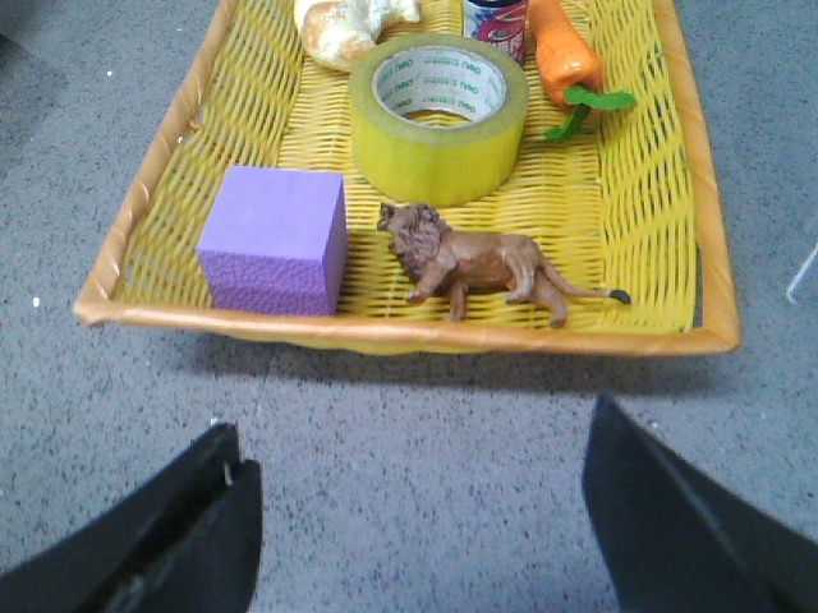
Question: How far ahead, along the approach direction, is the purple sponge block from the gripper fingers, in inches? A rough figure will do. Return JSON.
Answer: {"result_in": 7}

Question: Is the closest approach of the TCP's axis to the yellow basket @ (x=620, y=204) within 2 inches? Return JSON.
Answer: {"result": false}

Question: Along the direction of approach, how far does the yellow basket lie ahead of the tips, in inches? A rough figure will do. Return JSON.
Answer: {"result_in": 10}

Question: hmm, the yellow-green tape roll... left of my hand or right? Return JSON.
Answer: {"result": "right"}

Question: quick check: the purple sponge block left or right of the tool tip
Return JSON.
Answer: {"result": "left"}

